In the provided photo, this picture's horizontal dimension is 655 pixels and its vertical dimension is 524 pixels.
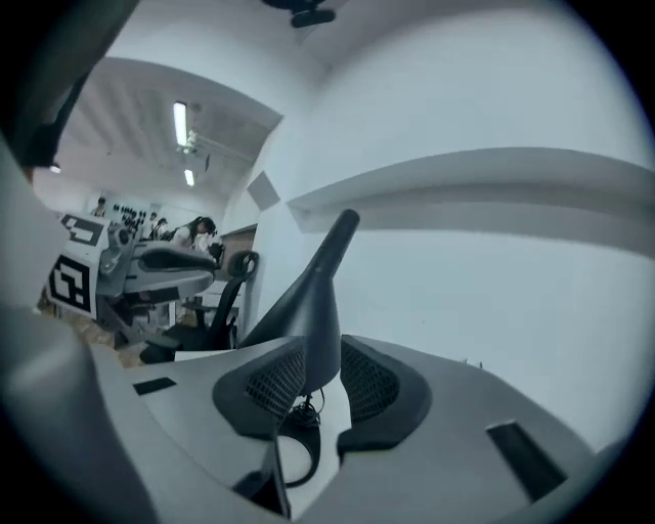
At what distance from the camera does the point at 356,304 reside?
23.72 inches

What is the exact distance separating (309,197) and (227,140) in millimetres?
3136

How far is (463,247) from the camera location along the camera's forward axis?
365mm

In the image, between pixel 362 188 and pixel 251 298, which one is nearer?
pixel 362 188

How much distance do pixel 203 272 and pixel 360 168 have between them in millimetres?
544

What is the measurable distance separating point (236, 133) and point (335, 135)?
290.6cm

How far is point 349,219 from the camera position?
0.926 feet

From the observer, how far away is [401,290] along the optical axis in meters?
0.484

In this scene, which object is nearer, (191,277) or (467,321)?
(191,277)

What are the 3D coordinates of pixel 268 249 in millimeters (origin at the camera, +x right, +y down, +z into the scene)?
(-345, -66, 871)

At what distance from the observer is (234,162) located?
104.58 inches

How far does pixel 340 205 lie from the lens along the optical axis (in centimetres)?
77.8

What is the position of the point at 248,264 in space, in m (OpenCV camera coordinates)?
(-0.491, 0.025, 0.895)

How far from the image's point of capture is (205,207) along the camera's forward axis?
494.0 centimetres

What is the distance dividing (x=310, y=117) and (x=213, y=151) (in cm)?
270.7

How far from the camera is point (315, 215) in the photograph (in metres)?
0.923

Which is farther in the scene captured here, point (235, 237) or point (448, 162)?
point (235, 237)

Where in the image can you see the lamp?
(306,298)
